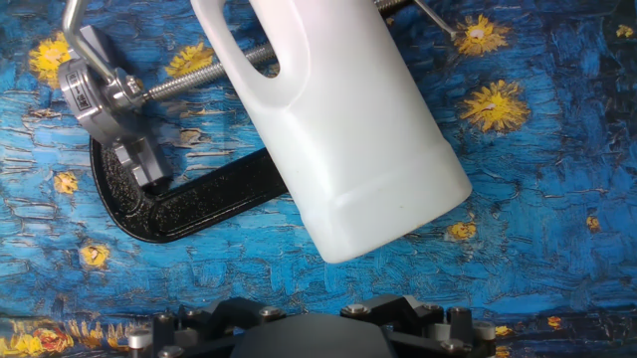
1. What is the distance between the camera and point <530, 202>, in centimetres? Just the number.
42.2
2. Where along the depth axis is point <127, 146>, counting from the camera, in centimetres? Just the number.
37.4
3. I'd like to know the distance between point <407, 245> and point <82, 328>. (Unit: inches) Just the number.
12.2
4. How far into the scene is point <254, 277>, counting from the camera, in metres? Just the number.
0.418
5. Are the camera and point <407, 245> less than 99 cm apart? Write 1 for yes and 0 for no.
1
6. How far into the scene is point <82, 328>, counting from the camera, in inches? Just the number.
16.3
